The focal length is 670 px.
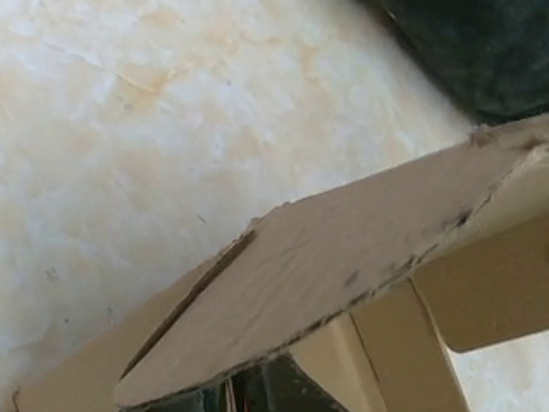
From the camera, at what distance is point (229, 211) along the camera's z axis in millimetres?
435

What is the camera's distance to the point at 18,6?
391mm

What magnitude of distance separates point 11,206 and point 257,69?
220 millimetres

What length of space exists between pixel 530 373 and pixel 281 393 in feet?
1.751

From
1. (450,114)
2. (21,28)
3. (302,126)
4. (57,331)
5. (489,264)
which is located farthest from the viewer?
(450,114)

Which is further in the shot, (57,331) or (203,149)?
(203,149)

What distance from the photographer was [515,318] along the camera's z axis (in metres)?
0.360

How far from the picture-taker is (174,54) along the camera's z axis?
17.86 inches

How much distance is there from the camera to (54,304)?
34.1 centimetres

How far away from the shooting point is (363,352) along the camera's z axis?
1.358ft

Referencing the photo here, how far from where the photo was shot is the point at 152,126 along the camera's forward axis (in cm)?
42.1

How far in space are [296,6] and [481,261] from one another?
28.1 cm

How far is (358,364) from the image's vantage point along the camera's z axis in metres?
0.409

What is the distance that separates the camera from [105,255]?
0.369m

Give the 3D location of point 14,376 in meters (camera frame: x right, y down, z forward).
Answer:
(-0.126, 0.083, 0.315)

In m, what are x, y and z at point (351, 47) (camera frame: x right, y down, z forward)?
(0.064, -0.133, 0.578)

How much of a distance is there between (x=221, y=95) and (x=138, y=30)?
70 millimetres

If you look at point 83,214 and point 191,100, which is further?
point 191,100

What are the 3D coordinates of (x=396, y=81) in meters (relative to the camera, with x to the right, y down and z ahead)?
(0.106, -0.108, 0.602)

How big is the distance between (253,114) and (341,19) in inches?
6.18

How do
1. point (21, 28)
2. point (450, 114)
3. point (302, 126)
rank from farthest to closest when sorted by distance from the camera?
point (450, 114) > point (302, 126) > point (21, 28)

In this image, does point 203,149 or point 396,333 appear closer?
point 396,333

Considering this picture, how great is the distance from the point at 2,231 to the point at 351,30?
361 millimetres
